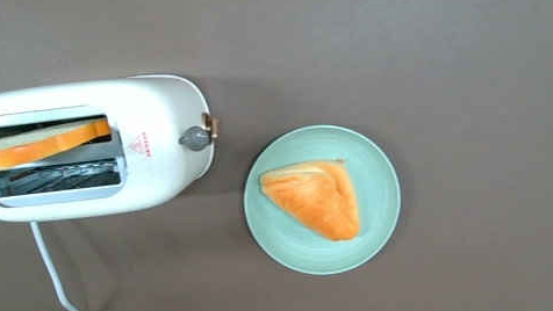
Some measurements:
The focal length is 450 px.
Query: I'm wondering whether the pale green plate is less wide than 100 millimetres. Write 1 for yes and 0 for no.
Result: 0
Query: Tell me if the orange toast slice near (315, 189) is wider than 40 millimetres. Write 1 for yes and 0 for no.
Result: 1
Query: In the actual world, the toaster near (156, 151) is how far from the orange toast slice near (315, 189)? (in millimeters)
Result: ~202 millimetres
